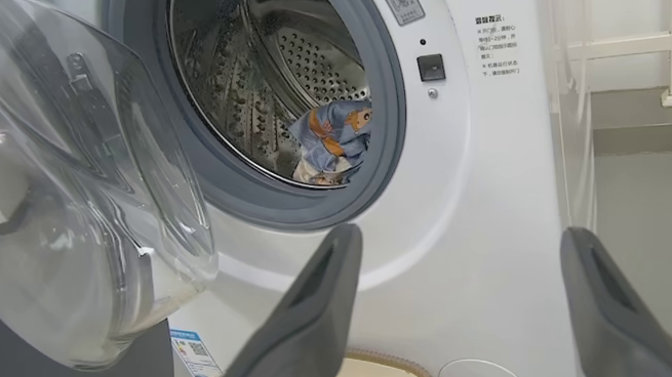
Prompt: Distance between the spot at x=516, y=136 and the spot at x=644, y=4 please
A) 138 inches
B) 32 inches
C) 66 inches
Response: B) 32 inches

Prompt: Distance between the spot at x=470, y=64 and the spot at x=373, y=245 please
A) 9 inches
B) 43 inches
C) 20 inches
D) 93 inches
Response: A) 9 inches

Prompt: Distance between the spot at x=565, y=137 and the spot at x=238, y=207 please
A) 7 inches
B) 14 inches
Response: B) 14 inches

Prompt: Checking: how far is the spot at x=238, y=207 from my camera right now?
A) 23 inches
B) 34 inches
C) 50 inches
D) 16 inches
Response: A) 23 inches

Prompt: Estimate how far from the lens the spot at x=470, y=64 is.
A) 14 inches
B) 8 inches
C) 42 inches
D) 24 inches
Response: A) 14 inches

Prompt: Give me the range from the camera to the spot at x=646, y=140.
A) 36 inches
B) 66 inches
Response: A) 36 inches

